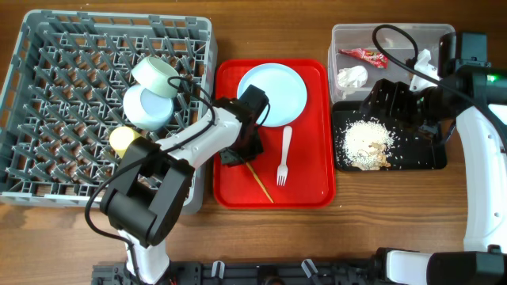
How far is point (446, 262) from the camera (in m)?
0.44
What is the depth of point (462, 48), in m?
0.52
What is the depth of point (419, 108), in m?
0.59
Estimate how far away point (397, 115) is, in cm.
61.6
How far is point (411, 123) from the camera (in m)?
0.62
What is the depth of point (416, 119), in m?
0.61
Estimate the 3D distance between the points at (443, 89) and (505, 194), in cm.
16.2
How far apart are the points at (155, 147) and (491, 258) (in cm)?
41.3
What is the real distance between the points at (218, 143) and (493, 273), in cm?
39.4
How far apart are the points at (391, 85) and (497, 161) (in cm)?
25.1
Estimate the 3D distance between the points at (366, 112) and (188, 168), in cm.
35.6
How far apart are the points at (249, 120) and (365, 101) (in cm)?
22.5
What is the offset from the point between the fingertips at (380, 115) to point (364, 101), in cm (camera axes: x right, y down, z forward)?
-4.2, -2.3, -3.3
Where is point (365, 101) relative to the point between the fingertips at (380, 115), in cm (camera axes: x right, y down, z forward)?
-4.1, -2.3, -3.5
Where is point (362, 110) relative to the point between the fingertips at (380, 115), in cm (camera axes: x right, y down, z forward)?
-4.7, -0.6, -3.5
